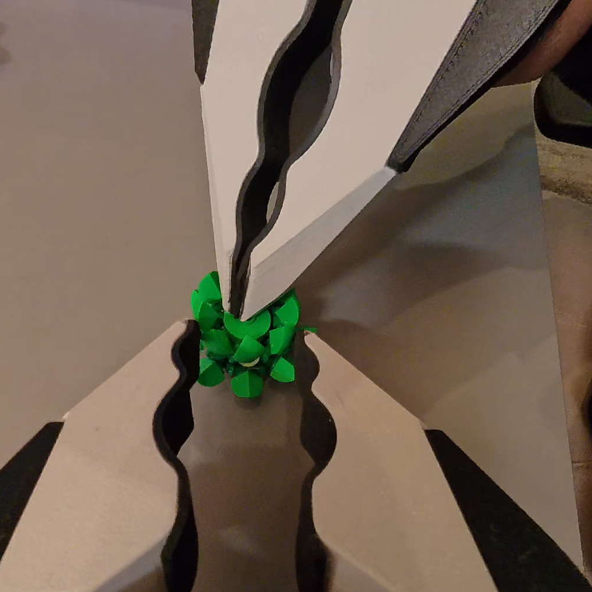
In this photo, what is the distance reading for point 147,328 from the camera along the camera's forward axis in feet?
0.611

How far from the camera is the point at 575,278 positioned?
0.280 metres

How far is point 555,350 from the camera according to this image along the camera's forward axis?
210 mm

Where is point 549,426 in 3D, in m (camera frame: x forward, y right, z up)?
(0.187, 0.098, -0.055)

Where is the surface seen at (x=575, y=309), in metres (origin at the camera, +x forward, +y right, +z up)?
(0.264, 0.145, -0.013)

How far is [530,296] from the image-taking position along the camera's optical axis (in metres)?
0.225

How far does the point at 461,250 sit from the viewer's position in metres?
0.236

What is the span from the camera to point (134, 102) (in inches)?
10.38

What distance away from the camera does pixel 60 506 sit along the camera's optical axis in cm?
6.8

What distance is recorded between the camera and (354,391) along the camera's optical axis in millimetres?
104

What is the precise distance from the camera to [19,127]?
24.1cm
